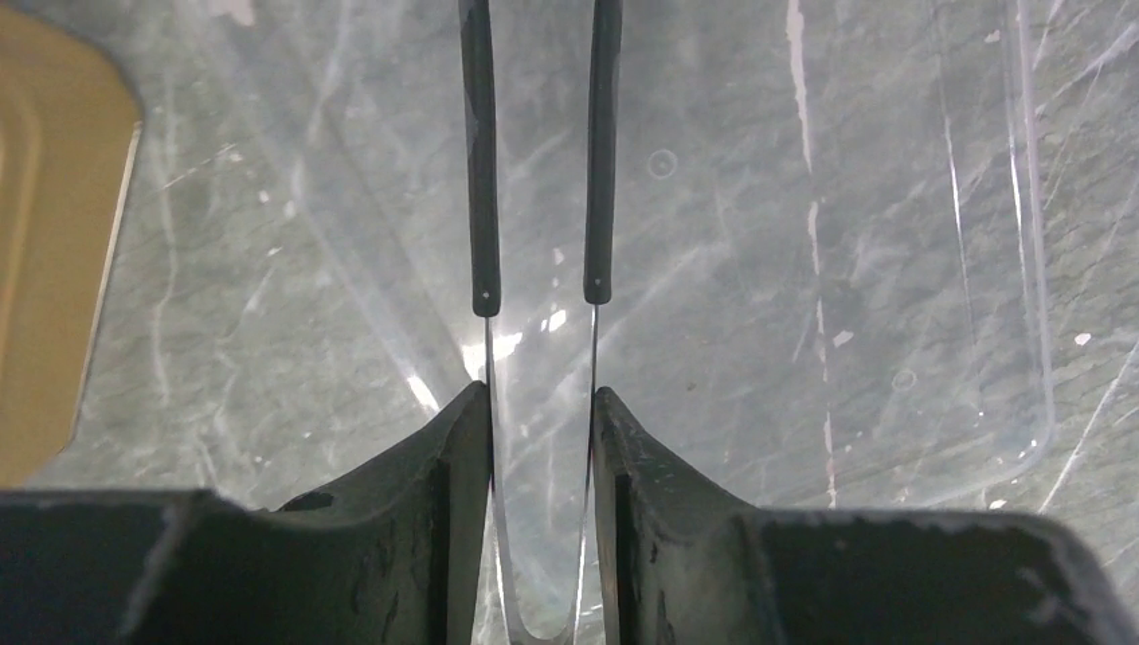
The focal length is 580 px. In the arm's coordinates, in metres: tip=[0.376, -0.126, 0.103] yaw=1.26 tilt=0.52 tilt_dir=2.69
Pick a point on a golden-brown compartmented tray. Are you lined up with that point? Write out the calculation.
Golden-brown compartmented tray: at (69, 108)
Spot straight below the gripper: (535, 288)
Error right in the picture ≈ -0.137 m
Error up in the picture ≈ 0.067 m
Picture right, in the arm's axes = (cos(yaw), sin(yaw)) = (cos(1.26), sin(1.26)) = (0.306, 0.952)
Picture up, in the arm's axes = (-sin(yaw), cos(yaw)) = (-0.952, 0.306)
Move = error right × picture right + error up × picture up = -0.137 × (0.306, 0.952) + 0.067 × (-0.952, 0.306) = (-0.106, -0.110) m
Target = tip + move = (0.376, -0.126) + (-0.106, -0.110) = (0.270, -0.236) m
Distance to move = √((-0.106)² + (-0.110)²) = 0.153 m
Lined up (within 0.02 m)? 0.153 ≥ 0.02, so no
